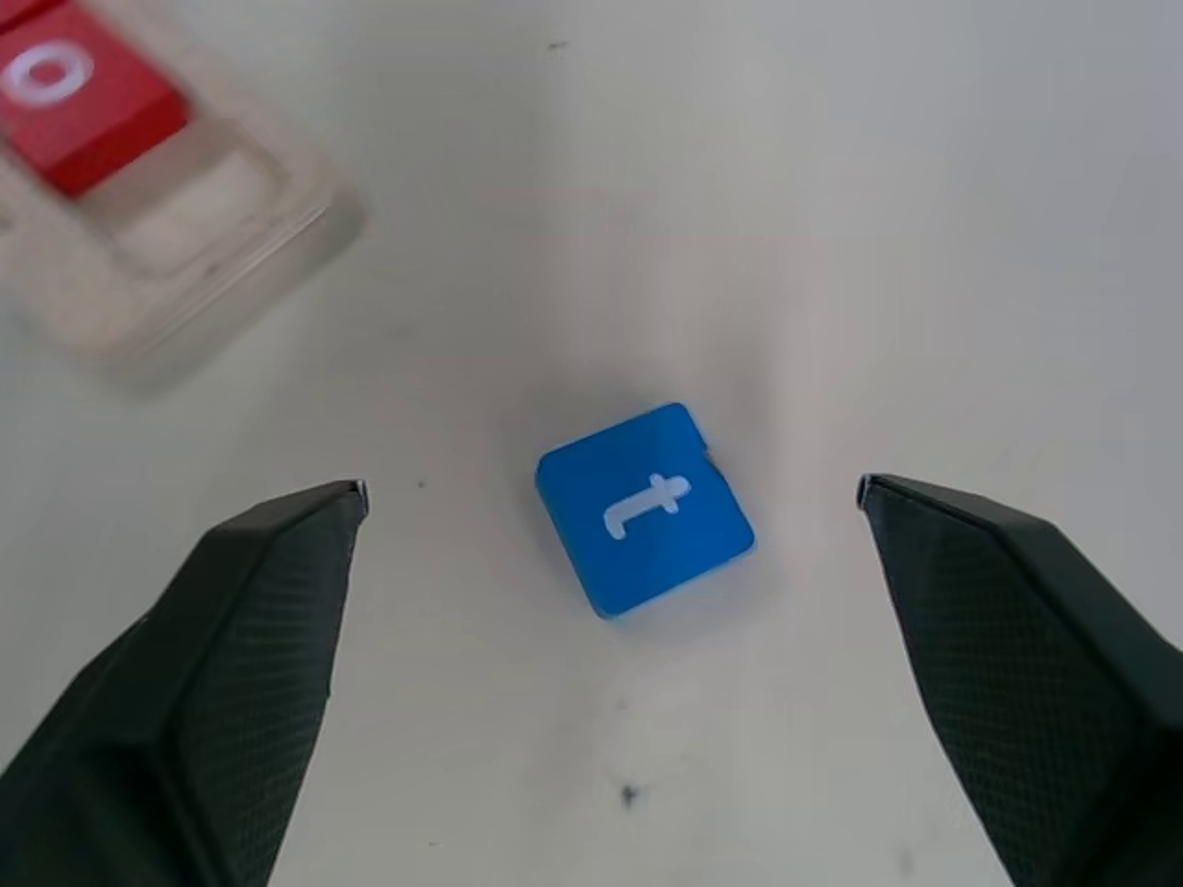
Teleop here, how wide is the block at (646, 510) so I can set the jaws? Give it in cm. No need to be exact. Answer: 3
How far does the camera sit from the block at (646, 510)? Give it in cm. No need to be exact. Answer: 14
